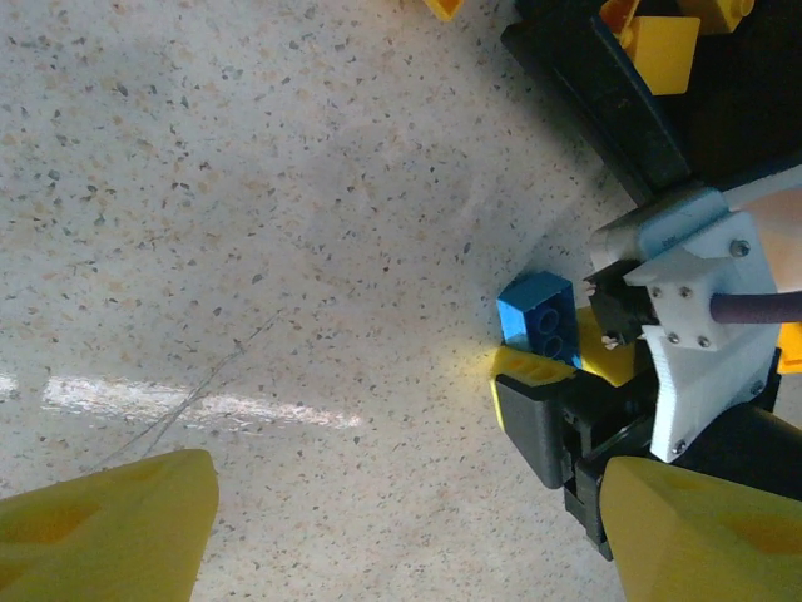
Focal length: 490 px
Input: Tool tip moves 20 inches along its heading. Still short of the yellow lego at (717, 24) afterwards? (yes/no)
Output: no
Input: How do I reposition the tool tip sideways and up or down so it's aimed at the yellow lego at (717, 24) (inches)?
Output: 5.4 inches to the right and 3.3 inches up
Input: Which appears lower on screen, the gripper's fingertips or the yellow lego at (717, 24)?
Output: the gripper's fingertips
